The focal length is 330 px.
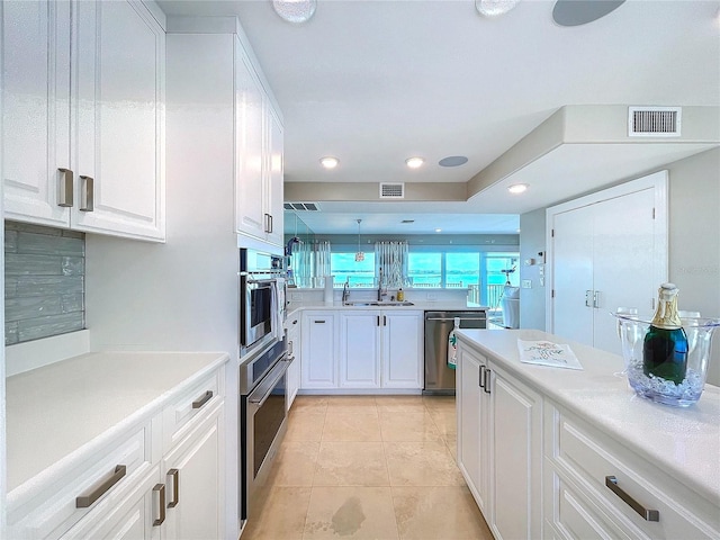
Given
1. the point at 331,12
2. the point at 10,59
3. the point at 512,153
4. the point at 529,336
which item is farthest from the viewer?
the point at 512,153

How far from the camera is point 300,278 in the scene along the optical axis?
6.37 metres

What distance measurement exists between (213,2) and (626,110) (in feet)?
7.32

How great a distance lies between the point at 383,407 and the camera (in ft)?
10.4

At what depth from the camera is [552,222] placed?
12.2ft

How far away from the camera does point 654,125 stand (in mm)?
1962

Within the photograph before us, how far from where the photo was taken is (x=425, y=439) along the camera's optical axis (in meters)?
2.55

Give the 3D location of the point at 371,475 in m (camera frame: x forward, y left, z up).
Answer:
(2.09, -0.07, -1.29)

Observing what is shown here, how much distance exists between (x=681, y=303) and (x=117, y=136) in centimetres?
334

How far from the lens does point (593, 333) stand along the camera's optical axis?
10.4 feet

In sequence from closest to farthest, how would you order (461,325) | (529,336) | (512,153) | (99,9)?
(99,9), (529,336), (512,153), (461,325)

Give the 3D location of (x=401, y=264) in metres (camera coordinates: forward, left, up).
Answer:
(8.17, -1.01, 0.12)

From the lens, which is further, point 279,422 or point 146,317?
point 279,422

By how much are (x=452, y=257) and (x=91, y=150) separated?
8.06 meters

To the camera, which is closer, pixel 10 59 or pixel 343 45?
pixel 10 59

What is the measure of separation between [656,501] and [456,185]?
326 centimetres

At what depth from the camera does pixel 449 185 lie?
362 centimetres

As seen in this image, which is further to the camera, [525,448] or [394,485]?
[394,485]

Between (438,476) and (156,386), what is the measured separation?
1.78 m

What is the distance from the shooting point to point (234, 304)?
1387 mm

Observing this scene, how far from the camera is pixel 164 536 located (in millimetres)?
963

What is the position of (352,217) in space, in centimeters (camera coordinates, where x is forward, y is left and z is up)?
(553, 12, 87)

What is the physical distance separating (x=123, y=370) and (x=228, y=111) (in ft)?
3.51
